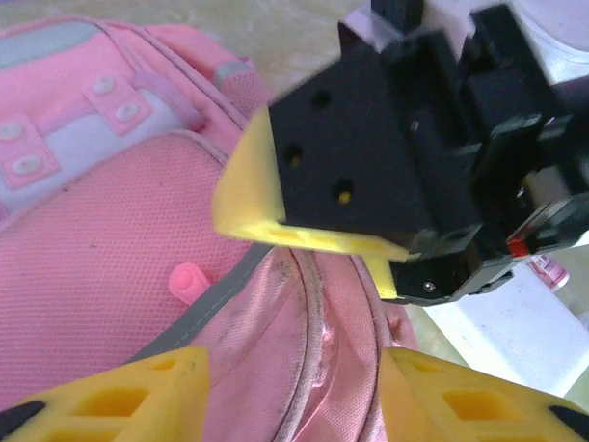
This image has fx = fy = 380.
What's the camera's distance to pixel [409, 136] in centimetres? Answer: Its depth is about 9.7 cm.
Along the viewing direction, how far away is pixel [460, 380] in centimetres? Answer: The depth is 7.2 cm.
please estimate depth for pixel [345, 83]
(Unit: centimetres) Answer: Its depth is about 10.2 cm.
I want to know how far pixel [539, 19] is from the camera. (Unit: centimetres) Answer: Estimated at 38.1 cm.
For this image, determine the depth of pixel [465, 330]. (Unit: centimetres) Answer: Looks like 27.3 cm.
Estimate the camera's range to pixel [389, 220]. (Unit: centimetres) Answer: I'd estimate 8.7 cm.
How far does pixel [382, 33] sit from pixel [345, 83] in centimetres? Answer: Close to 6.6 cm.
What's the depth to pixel [382, 33] in centimetres? Answer: Its depth is about 15.2 cm.
